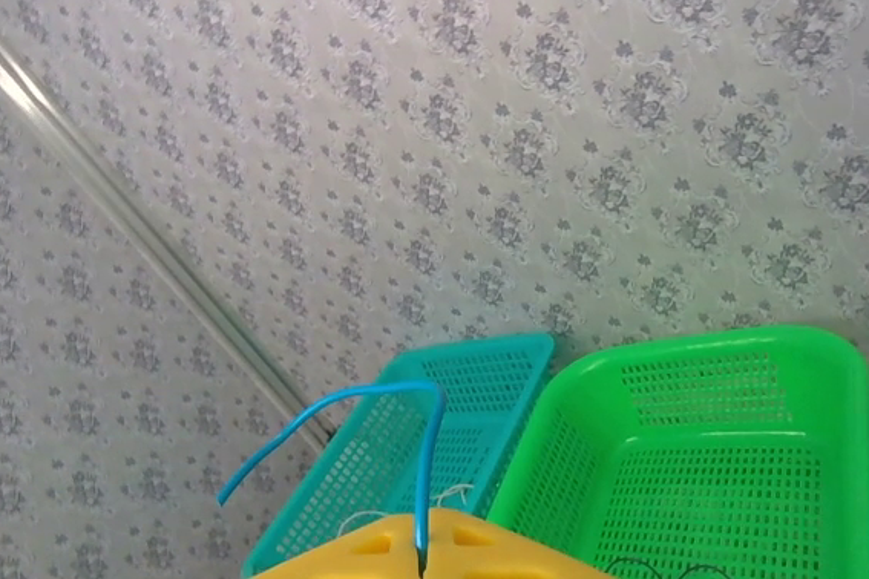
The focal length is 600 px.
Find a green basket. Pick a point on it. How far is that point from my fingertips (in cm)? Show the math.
Where the fingertips would meet: at (421, 542), depth ≈ 9.3 cm
Green basket: at (716, 449), depth ≈ 53.9 cm
Forward = object depth - fingertip depth = 53.9 - 9.3 = 44.6 cm
Right of the fingertips ≈ 27.3 cm
Down from the fingertips ≈ 8.6 cm
Straight-line distance = √(forward² + right² + down²) = √(44.6² + 27.3² + 8.6²) = 53.0 cm
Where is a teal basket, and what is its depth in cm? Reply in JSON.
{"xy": [492, 377], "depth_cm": 72.5}
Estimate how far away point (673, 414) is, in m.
0.57
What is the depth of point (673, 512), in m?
0.51
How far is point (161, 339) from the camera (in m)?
0.84
